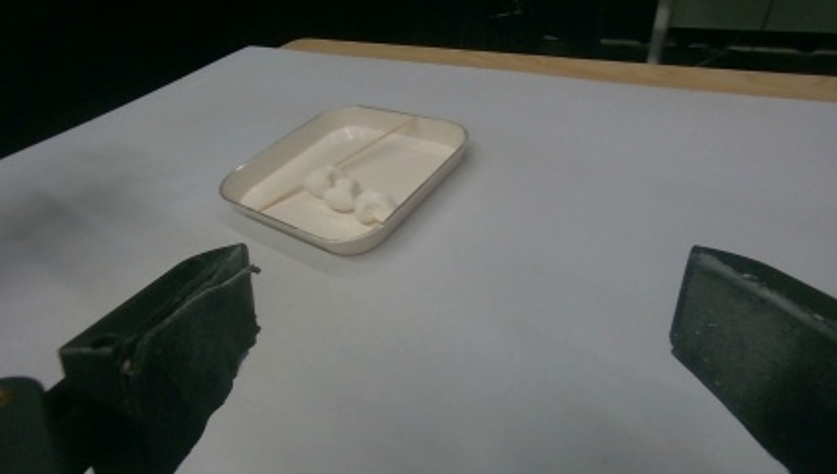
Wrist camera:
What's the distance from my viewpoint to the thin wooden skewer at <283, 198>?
12.7in.
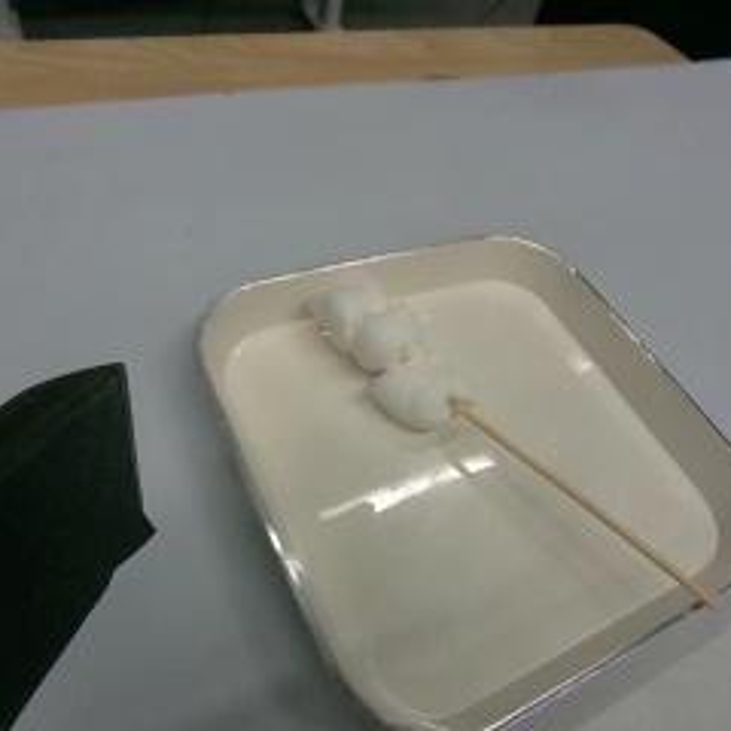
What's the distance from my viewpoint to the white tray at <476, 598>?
7.4in.
